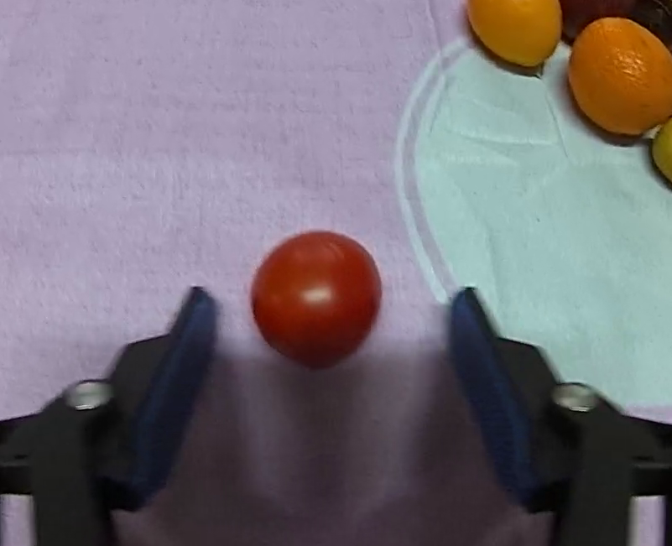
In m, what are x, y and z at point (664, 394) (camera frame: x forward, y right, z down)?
(0.127, 0.095, 0.041)

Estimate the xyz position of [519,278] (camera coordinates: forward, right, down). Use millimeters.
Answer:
(139, 51, 3)

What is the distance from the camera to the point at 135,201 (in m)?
0.136

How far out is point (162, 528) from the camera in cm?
10.5

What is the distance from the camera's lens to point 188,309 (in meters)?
0.109

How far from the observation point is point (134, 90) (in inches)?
5.91

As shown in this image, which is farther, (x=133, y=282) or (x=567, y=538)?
(x=133, y=282)

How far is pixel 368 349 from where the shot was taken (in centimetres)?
12.8

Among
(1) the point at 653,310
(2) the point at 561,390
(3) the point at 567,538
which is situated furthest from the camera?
(1) the point at 653,310

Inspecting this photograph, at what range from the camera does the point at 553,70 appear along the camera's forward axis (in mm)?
175

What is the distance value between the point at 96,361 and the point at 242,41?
0.381 ft

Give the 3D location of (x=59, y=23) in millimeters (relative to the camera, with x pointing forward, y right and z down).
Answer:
(158, -106, -90)

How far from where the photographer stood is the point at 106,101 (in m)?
0.148

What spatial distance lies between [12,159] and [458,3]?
17.5 cm

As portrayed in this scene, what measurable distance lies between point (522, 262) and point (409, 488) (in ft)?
0.228

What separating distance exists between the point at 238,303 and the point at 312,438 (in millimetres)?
38

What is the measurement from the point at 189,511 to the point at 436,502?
57 millimetres

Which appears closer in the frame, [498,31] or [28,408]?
[28,408]

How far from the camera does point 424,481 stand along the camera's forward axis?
11.6 centimetres

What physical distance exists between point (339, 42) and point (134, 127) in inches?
3.03

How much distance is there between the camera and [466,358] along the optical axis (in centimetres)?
11.0

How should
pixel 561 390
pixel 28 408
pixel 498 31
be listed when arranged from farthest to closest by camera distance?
pixel 498 31
pixel 28 408
pixel 561 390

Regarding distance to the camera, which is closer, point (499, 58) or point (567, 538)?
point (567, 538)
